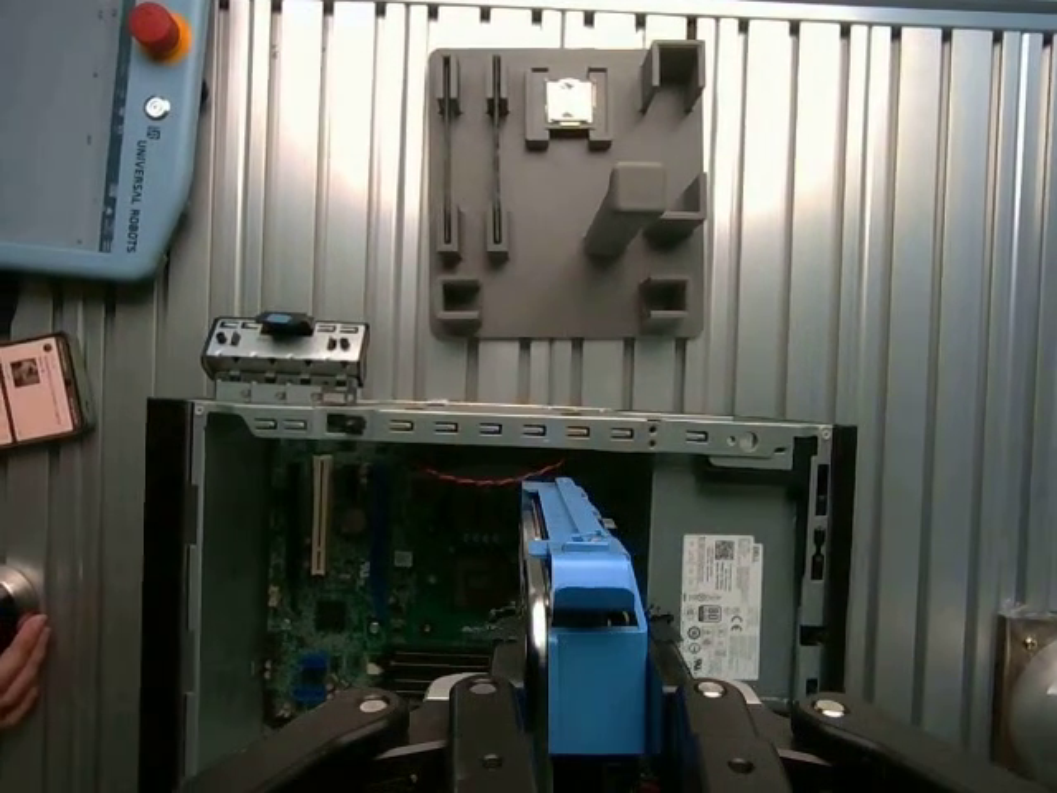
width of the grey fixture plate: 20.3 centimetres
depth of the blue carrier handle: 13.4 centimetres
